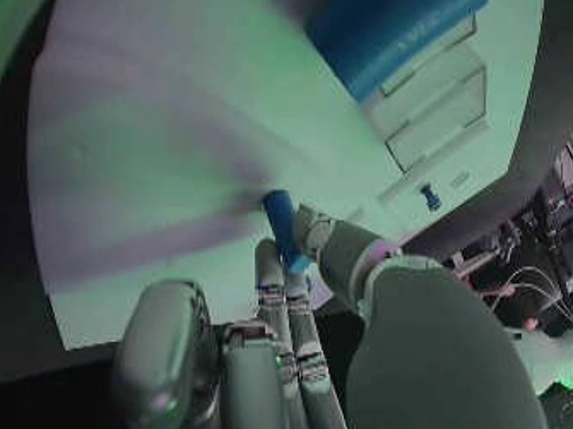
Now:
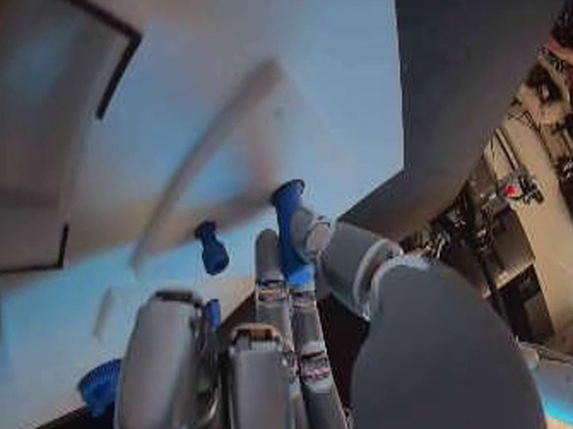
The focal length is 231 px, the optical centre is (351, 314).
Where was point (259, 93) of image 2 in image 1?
[474, 130]
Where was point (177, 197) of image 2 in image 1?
[428, 166]
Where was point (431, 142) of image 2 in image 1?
[524, 157]
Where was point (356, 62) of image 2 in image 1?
[506, 120]
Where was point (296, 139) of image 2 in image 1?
[475, 152]
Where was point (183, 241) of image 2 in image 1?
[412, 192]
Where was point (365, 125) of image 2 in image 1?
[498, 148]
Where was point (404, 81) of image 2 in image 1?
[519, 126]
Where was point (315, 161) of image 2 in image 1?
[474, 164]
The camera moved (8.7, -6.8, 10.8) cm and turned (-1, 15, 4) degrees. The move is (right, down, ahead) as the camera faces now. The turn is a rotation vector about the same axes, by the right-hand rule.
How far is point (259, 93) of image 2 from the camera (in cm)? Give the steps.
Match in image 1: (474, 130)
Lens distortion: too large to triangulate
Depth by eye ≈ 6.7 cm
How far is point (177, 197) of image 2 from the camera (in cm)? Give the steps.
Match in image 1: (428, 166)
Lens distortion: too large to triangulate
Depth by eye ≈ 7.8 cm
